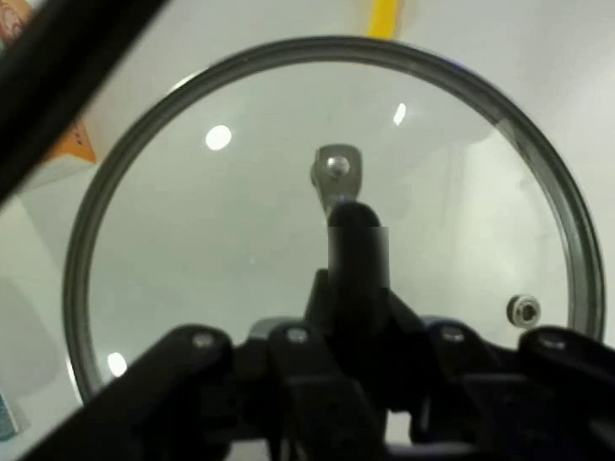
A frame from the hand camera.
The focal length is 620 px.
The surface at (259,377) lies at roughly 0.12 m from the camera.
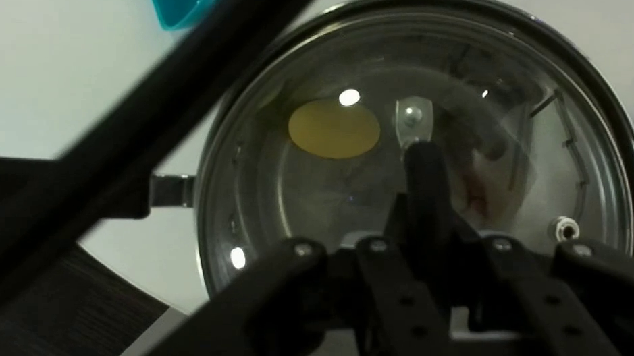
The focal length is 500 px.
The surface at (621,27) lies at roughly 0.27 m from the camera.
